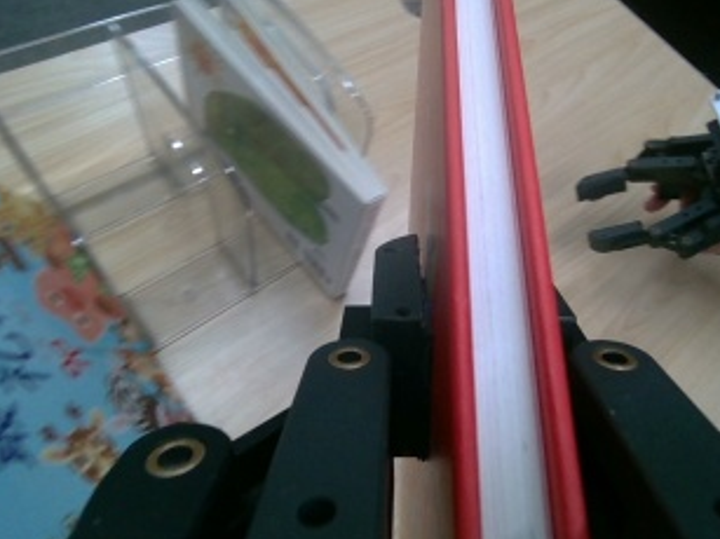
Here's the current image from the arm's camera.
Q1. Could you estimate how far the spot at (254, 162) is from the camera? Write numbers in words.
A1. Thirty-five centimetres

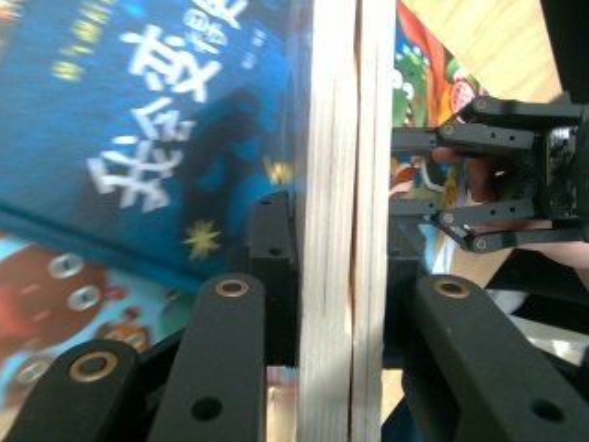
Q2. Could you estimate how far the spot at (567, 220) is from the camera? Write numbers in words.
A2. Twenty-two centimetres

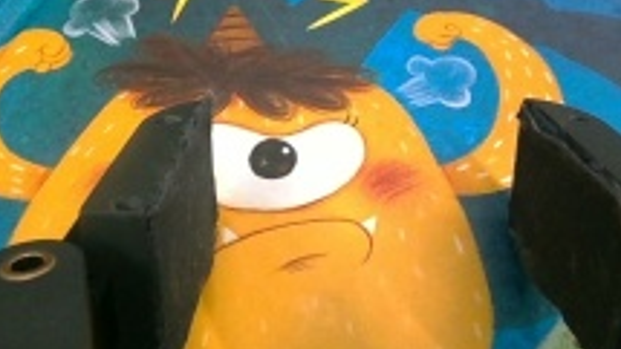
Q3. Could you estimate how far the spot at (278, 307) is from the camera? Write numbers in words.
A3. Ten centimetres

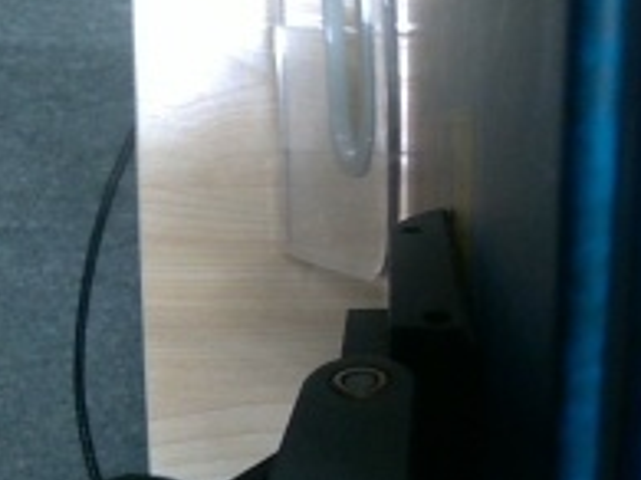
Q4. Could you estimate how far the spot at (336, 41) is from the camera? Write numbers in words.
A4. Thirty-two centimetres

